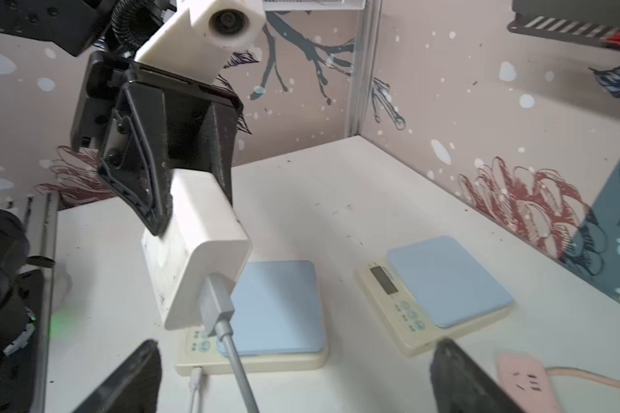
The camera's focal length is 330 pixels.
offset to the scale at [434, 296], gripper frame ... right 18.2 cm, then down 24.7 cm, then forward 25.7 cm
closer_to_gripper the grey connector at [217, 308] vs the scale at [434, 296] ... the grey connector
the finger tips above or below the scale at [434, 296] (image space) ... below
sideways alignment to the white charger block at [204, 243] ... left 4.0 cm
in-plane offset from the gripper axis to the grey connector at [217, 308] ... left 3.4 cm, then down 2.5 cm
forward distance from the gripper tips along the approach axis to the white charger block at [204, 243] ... 4.9 cm
